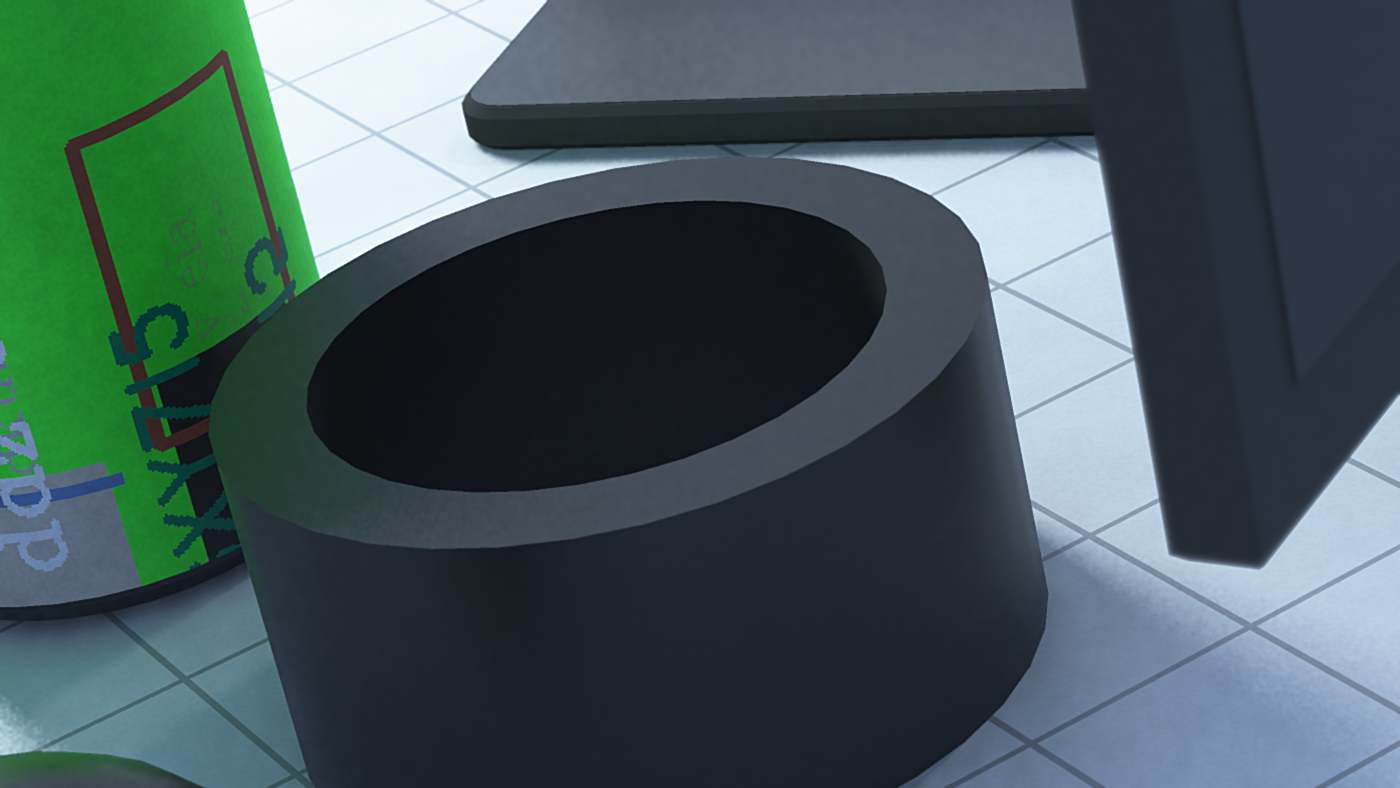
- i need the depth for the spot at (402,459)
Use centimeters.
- Somewhere near 58 centimetres.
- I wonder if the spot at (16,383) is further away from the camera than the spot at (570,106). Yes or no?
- No.
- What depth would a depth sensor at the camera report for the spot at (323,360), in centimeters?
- Its depth is about 56 centimetres.
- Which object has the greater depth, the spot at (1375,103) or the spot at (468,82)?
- I'd go with the spot at (468,82).
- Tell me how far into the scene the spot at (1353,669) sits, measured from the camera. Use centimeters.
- Roughly 54 centimetres from the viewpoint.
